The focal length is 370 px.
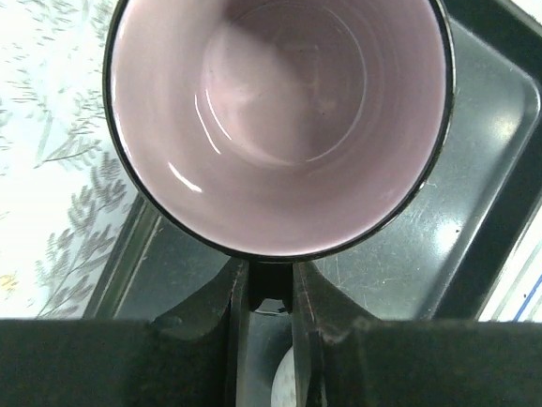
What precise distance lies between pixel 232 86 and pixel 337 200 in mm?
58

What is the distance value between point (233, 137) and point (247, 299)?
5.9 cm

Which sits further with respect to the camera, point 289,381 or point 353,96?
point 289,381

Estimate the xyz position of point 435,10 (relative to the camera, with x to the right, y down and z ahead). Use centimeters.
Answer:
(4.0, -4.7, 8.7)

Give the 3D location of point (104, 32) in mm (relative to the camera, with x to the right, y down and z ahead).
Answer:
(-88, -91, 194)

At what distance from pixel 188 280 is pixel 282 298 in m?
0.113

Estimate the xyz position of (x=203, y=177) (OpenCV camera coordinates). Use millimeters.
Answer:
(-21, -8, 116)

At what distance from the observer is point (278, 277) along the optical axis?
0.422 feet

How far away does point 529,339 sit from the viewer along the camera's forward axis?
3.2 cm

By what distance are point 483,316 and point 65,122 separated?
1.055 ft

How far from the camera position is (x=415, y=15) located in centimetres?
9.3

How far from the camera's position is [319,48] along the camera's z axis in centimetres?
13.0

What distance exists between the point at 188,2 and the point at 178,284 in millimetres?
166

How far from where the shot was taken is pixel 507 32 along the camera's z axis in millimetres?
225

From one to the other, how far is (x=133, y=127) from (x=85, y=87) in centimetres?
12.2

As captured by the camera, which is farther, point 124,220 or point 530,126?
point 530,126

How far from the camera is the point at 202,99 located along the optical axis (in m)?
0.128

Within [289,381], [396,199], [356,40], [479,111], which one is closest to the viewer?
[396,199]

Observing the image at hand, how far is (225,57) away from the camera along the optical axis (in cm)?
12.9

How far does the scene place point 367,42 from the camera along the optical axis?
11.7 cm

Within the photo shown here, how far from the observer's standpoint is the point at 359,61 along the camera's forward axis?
4.87 inches

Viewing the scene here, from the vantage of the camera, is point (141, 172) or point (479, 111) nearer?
point (141, 172)

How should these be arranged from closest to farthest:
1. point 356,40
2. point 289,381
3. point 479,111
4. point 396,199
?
point 396,199
point 356,40
point 289,381
point 479,111
